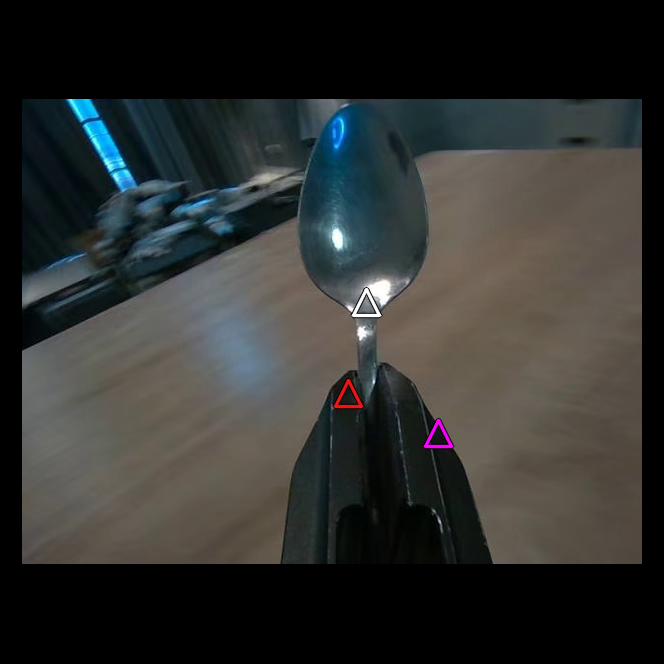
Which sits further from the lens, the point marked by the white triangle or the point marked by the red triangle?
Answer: the point marked by the white triangle
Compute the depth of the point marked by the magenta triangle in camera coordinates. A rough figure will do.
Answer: 8 centimetres
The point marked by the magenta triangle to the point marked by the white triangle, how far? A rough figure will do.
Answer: 5 centimetres
